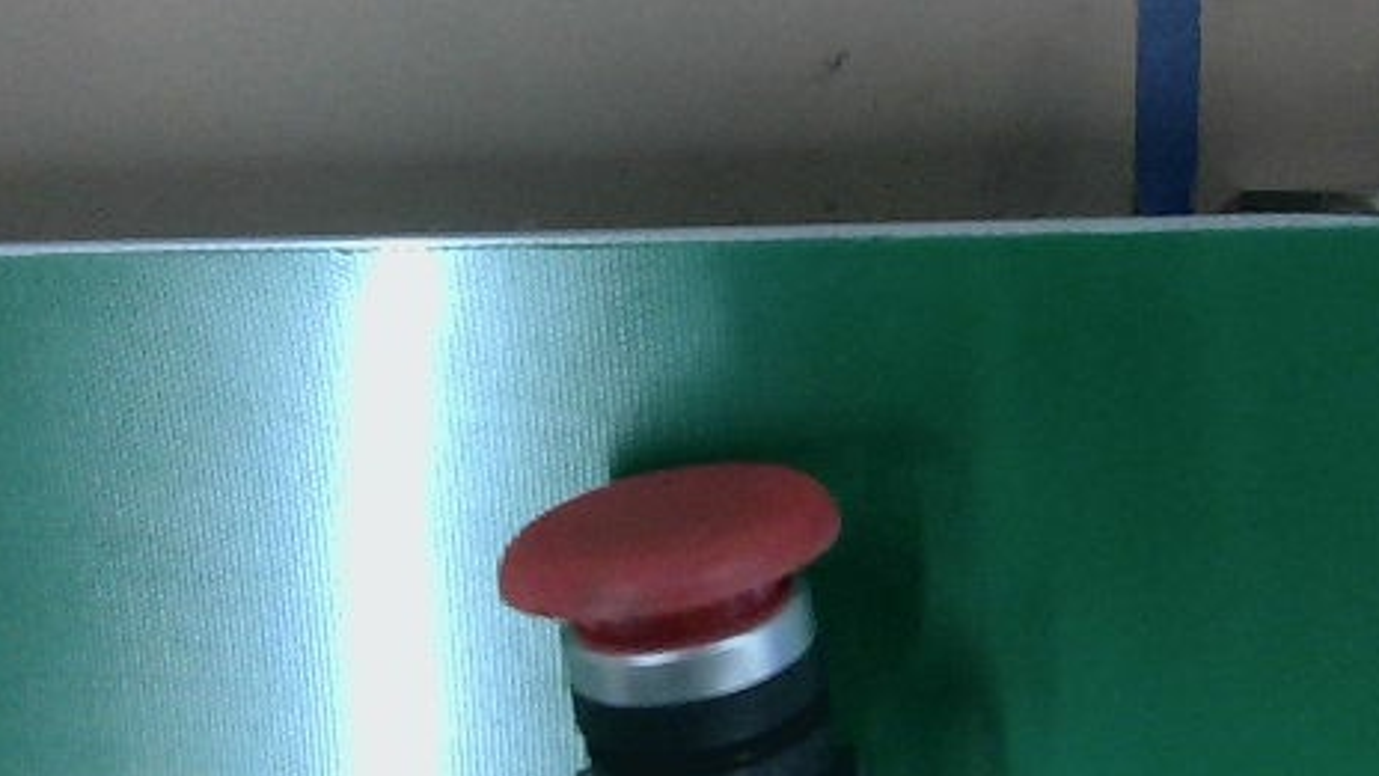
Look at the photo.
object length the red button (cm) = 3.9
